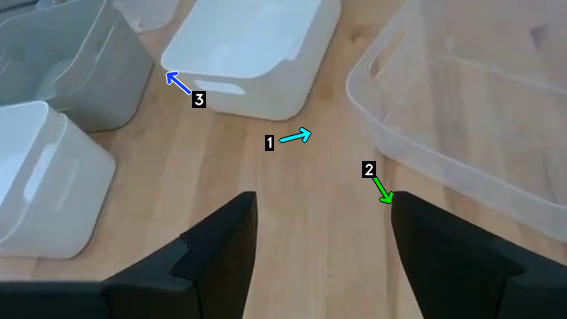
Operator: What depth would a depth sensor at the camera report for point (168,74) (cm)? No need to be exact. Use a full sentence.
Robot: From where the picture was taken, point (168,74) is about 48 cm away.
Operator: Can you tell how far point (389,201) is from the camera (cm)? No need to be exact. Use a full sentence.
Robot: Point (389,201) has a depth from the camera of 29 cm.
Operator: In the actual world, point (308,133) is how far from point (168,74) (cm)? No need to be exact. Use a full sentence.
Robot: Between point (308,133) and point (168,74), the distance is 24 cm.
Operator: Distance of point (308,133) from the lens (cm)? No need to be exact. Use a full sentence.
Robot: Along the camera's viewing axis, point (308,133) is 35 cm out.
